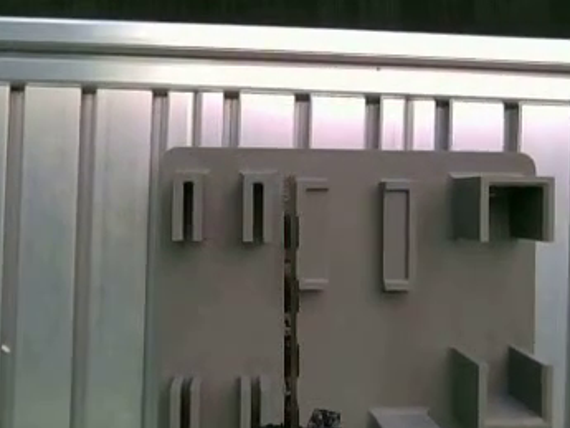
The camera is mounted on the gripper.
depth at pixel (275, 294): 0.360 meters.
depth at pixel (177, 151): 0.354 meters.
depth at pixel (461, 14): 1.195 meters.
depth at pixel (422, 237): 0.366 meters.
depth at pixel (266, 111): 0.363 meters.
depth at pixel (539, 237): 0.340 meters.
